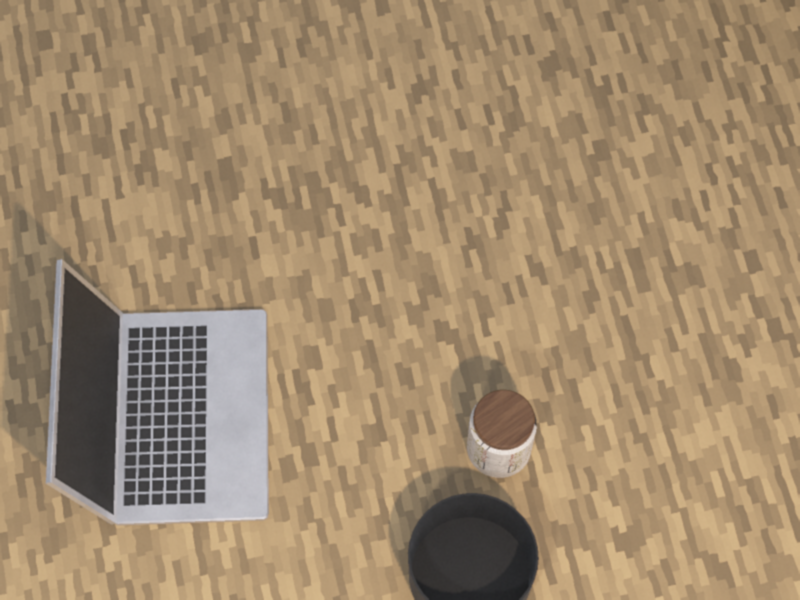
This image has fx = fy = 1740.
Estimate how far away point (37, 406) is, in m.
2.434
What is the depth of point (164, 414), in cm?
241.8
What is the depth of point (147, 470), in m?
2.384
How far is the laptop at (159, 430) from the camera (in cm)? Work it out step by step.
Real size ≈ 31.0 cm
Edges: (155, 523), (165, 312)
Apparent size = √((165 - 155)² + (523 - 312)²) = 211 px
Depth = focal length × real size / apparent size = 1740 × 31.0 / 211 = 255.6 cm
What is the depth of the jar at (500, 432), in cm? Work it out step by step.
Real size ≈ 8.6 cm
Edges: (469, 428), (533, 438)
Apparent size = √((533 - 469)² + (438 - 428)²) = 65 px
Depth = focal length × real size / apparent size = 1740 × 8.6 / 65 = 230.2 cm
